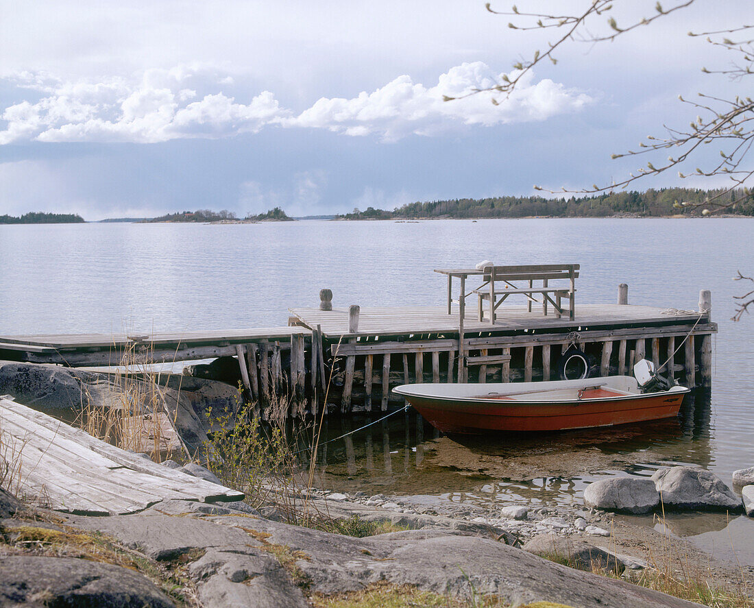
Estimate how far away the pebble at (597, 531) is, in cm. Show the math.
Endpoints: (584, 529), (610, 533)
True span ≈ 33.9 cm
Span in the image = √((610 − 584)² + (533 − 529)²) = 26 px
Focal length ≈ 630 px
Distance = focal length × true span ÷ span in the image = 630 × 33.9 ÷ 26 = 821.4 cm
